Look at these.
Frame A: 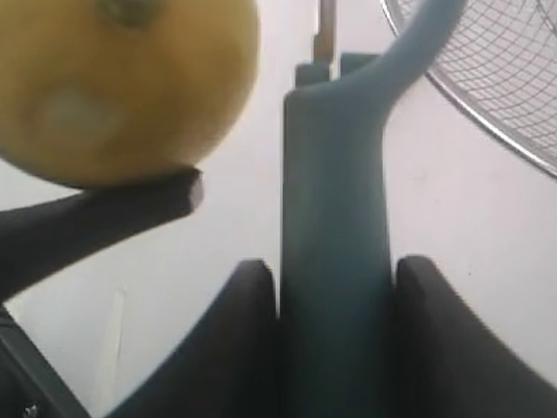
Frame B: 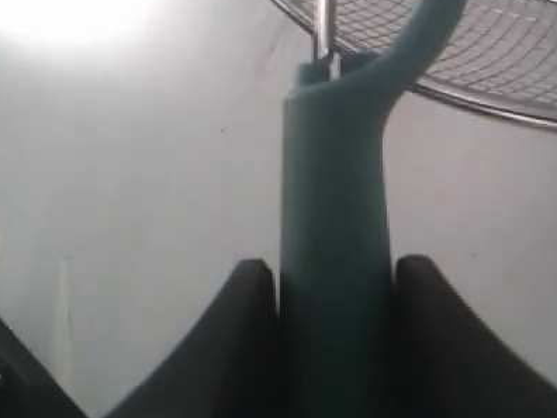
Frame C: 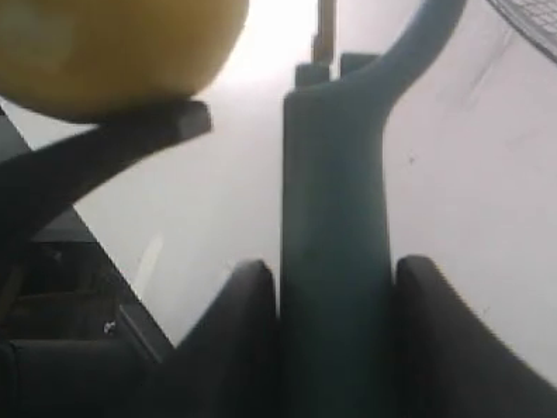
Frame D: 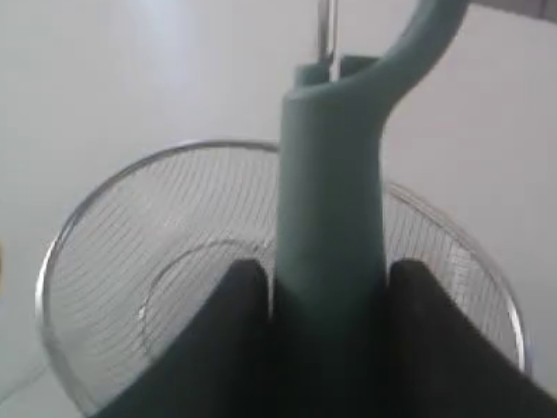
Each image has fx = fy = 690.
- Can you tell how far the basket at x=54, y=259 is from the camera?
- 45.4 centimeters
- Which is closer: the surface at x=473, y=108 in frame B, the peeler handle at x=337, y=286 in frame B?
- The peeler handle at x=337, y=286 in frame B
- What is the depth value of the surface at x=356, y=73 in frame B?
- 11.0 centimeters
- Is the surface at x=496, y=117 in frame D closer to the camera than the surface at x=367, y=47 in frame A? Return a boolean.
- False
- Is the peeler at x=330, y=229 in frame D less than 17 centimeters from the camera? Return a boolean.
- True
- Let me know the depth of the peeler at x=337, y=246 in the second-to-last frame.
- 10.3 centimeters
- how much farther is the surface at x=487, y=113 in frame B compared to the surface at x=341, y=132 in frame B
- 8.5 centimeters
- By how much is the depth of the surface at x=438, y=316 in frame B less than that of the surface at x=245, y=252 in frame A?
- 30.0 centimeters
